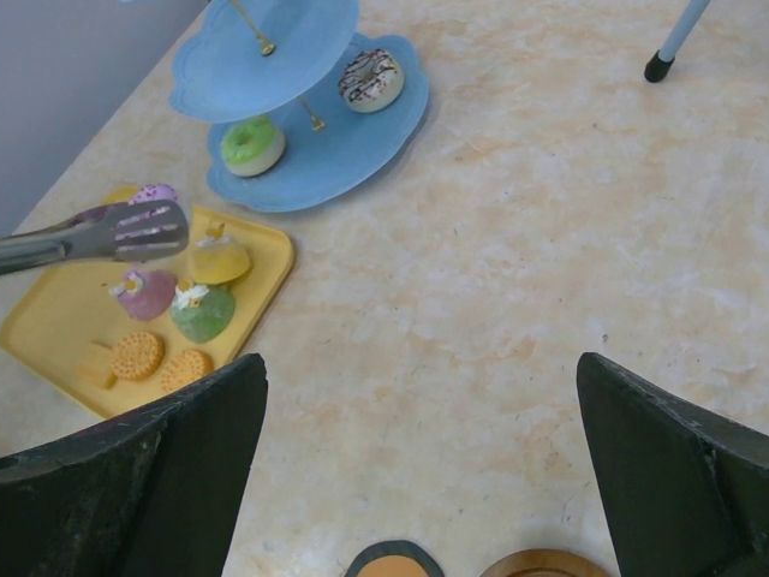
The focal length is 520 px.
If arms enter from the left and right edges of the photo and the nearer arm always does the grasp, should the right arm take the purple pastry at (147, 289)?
no
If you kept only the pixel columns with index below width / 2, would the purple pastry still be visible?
yes
